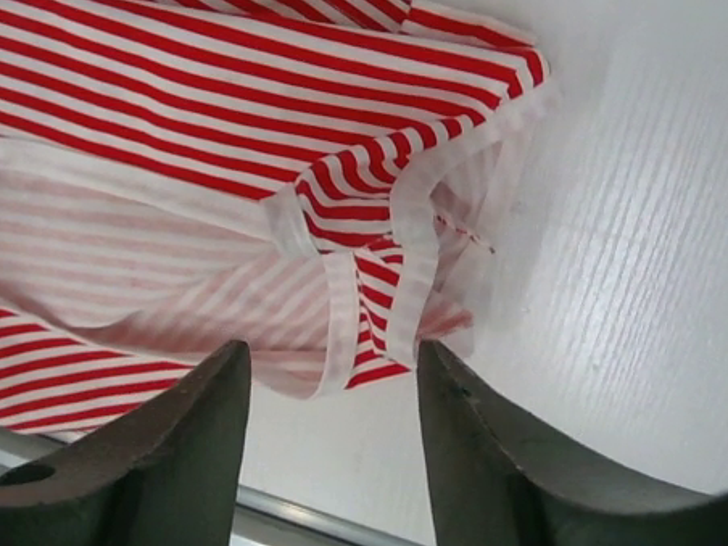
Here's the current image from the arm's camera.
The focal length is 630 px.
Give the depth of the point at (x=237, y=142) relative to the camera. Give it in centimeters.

Depth: 22.8 centimeters.

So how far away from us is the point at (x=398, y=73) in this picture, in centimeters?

21.0 centimeters from the camera.

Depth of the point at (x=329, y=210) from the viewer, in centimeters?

Maybe 19.3 centimeters.

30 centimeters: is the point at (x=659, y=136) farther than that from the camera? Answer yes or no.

No.

